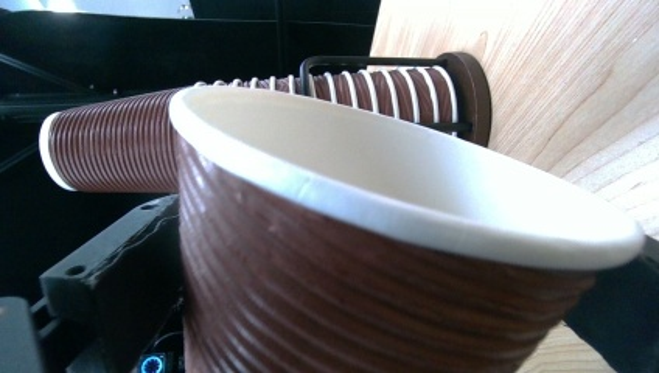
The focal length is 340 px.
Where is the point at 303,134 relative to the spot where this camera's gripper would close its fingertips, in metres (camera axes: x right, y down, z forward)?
(-0.019, -0.029, 0.024)

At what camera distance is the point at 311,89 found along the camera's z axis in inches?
9.13

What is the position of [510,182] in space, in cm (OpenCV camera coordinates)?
(5.6, -0.1, 10.3)

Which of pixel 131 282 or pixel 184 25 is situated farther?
pixel 184 25

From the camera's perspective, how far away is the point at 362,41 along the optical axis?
137.4 cm

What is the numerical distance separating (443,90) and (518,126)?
5.8cm

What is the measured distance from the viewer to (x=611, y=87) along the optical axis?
14.5 cm

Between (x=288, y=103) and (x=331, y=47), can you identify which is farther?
(x=331, y=47)

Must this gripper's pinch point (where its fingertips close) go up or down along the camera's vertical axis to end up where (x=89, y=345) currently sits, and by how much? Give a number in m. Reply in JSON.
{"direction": "down", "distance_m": 0.019}

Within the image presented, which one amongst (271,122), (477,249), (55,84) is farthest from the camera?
(55,84)

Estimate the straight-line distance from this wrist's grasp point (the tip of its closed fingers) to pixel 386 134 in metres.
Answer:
0.050

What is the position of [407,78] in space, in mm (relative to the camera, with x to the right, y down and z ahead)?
(59, -80, 246)

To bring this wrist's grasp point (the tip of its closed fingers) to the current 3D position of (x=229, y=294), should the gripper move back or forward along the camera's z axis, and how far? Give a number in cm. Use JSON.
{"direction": "back", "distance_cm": 5.4}

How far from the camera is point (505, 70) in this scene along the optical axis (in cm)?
21.4

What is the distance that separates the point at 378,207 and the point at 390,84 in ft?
0.706

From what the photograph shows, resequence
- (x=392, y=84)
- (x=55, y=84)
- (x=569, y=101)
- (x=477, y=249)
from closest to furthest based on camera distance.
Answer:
(x=477, y=249) < (x=569, y=101) < (x=392, y=84) < (x=55, y=84)

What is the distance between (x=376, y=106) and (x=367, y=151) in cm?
10.1

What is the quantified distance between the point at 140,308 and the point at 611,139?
0.186 metres

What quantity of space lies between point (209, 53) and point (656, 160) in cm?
137.3

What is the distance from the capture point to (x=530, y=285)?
51mm

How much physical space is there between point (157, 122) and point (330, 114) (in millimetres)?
145

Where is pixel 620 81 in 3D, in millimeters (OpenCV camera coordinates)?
(124, -45, 142)

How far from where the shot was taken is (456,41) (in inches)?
10.77

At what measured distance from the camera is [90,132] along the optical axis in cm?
23.1

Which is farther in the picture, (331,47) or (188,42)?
(331,47)

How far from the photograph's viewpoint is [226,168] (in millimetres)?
52

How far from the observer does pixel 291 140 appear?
13.1cm
